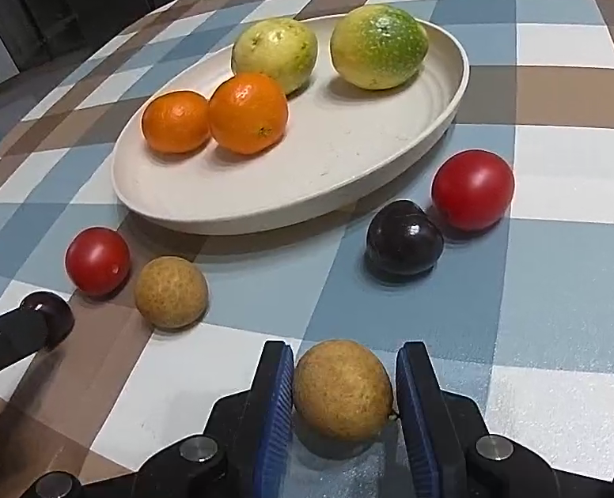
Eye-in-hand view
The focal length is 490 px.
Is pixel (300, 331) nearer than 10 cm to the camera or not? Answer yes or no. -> No
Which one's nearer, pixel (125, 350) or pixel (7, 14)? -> Pixel (125, 350) is closest.
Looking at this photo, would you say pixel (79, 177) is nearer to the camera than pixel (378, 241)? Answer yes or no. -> No
